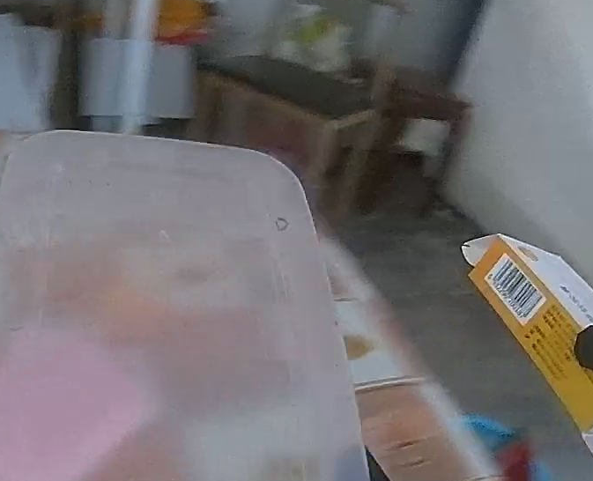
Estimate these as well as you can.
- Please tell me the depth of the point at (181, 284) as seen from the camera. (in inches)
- 5.2 in
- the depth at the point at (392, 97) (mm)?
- 1585 mm
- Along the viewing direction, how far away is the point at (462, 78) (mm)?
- 2077 mm
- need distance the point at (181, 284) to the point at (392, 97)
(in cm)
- 155.3 cm
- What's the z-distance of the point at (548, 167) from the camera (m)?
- 1.699 m
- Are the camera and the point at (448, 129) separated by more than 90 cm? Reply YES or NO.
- YES
